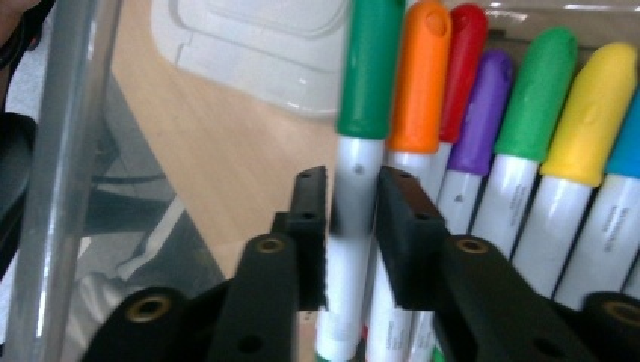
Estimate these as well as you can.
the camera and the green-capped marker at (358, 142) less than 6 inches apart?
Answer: yes
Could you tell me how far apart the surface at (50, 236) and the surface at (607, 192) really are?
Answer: 5.8 inches
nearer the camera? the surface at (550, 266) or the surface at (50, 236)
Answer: the surface at (50, 236)
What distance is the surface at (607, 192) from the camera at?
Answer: 4.3 inches
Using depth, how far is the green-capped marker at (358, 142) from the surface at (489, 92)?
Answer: 2.4 inches
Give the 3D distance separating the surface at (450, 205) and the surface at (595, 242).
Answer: 2.0 inches
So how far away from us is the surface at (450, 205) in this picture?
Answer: 4.4 inches
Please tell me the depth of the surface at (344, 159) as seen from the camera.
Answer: 3.8 inches
